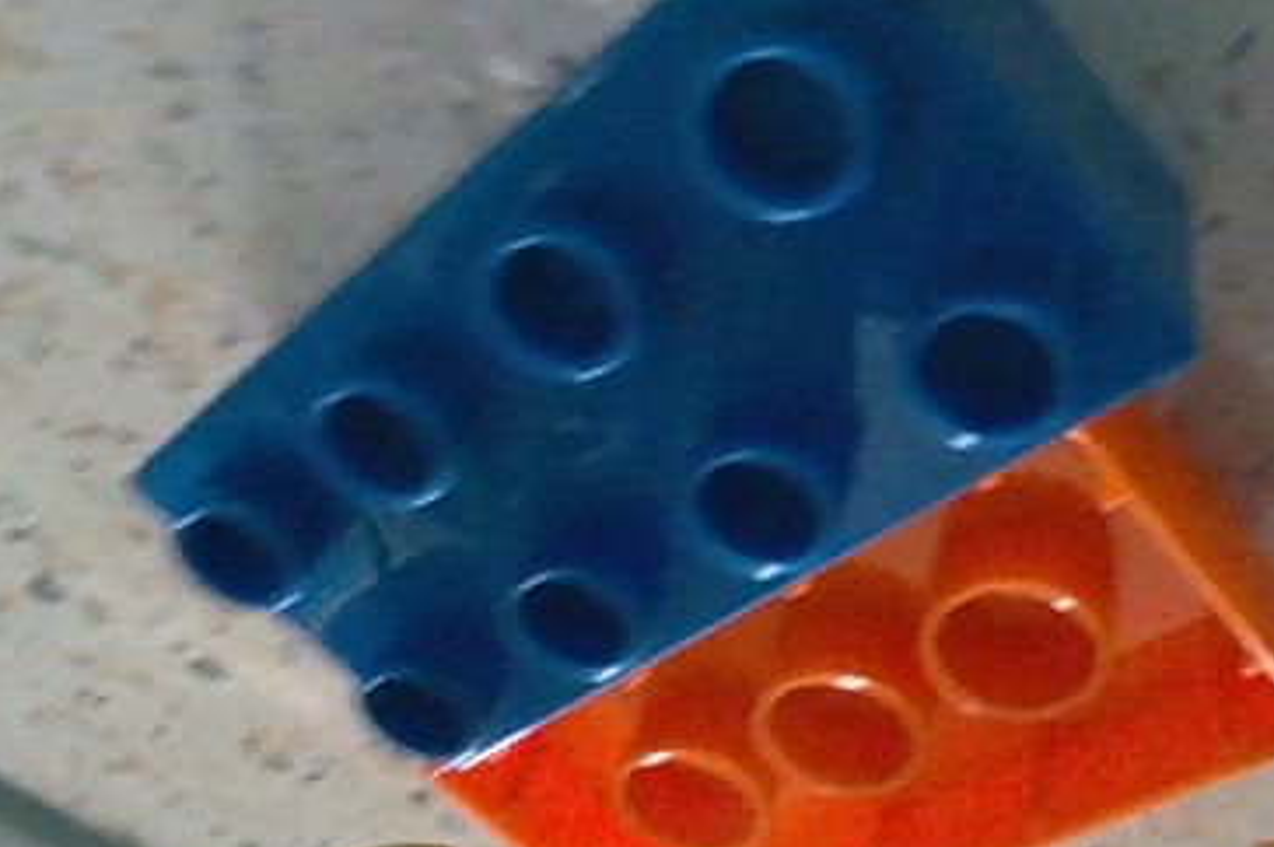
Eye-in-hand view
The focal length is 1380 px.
### What's the biggest dimension of the smaller blue brick? Roughly is fine. Answer in a sentence.
Judging from the image, the smaller blue brick is about 0.06m long.

### Judging by the image, how wide do you think the smaller blue brick is? Roughly is fine. Answer in a sentence.
A gripper closing on the smaller blue brick needs an opening of about 0.03m.

### Tell me which of the smaller blue brick and the orange lego at (1072, 649) sits nearer to the lens. Answer in a sentence.
Depth-wise, of the smaller blue brick and the orange lego at (1072, 649), the nearer is the smaller blue brick.

